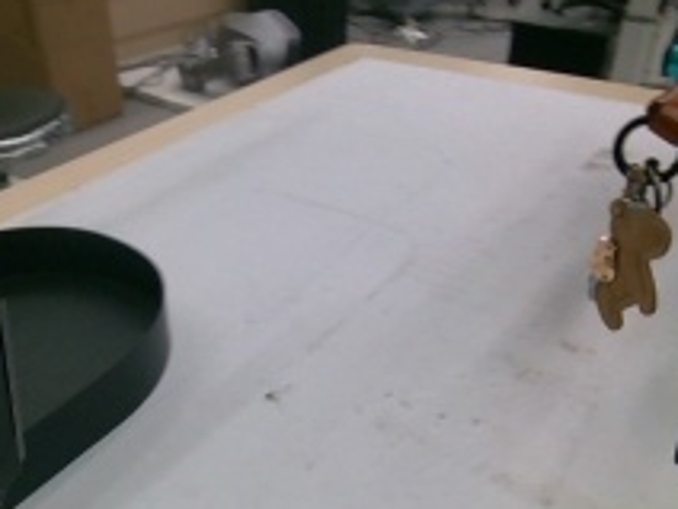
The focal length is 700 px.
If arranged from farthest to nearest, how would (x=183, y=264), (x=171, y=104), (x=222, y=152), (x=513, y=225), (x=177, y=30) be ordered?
(x=177, y=30), (x=171, y=104), (x=222, y=152), (x=513, y=225), (x=183, y=264)

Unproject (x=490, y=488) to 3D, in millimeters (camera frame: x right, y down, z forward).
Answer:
(58, 90, 267)

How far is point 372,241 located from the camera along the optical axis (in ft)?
1.40

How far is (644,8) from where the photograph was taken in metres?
2.07

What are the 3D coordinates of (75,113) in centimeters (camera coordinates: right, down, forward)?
(-91.1, -48.5, 234.8)

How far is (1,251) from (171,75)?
2.63 m

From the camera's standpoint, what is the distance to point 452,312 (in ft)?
1.20

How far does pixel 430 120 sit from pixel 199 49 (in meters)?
2.29

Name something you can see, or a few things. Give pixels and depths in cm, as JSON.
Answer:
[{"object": "keychain", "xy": [638, 219], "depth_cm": 28.3}]

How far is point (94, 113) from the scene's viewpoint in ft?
7.93

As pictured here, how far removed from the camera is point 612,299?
296 mm

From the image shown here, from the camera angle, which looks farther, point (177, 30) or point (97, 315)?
point (177, 30)

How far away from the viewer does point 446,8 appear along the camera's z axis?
12.835 ft

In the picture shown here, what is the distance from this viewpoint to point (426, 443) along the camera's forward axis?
0.29m

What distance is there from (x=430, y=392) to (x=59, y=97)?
44.61 inches

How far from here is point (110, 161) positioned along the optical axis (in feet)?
1.89

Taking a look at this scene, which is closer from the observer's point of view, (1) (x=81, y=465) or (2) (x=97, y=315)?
(1) (x=81, y=465)

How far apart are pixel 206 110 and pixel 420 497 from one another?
0.51 metres
